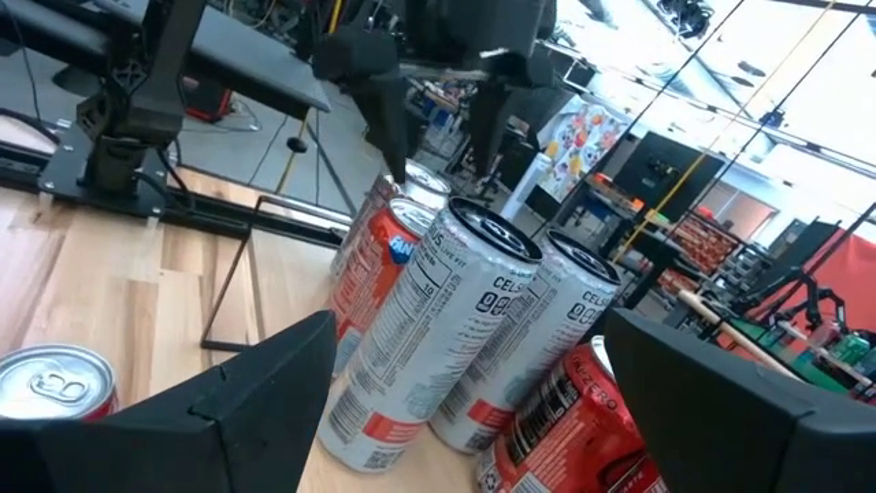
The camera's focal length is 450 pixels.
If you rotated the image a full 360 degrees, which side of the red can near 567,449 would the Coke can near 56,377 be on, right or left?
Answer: left
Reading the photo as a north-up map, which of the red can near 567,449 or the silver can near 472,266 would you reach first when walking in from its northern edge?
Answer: the silver can
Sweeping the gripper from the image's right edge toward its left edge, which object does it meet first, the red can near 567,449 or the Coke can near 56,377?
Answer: the red can
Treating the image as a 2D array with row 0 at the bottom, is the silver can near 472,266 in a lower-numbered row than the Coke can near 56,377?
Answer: no
